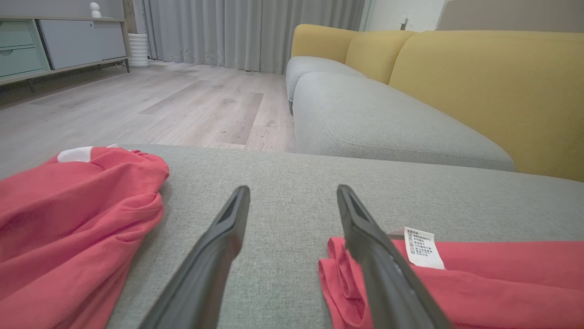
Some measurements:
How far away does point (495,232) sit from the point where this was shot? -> 22.6 cm
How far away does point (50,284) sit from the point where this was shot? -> 10.9 cm
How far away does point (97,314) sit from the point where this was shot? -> 12.5 cm
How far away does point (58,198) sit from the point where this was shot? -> 13.8 cm
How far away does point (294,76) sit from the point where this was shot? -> 166.0 cm
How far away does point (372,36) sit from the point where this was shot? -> 180.8 cm
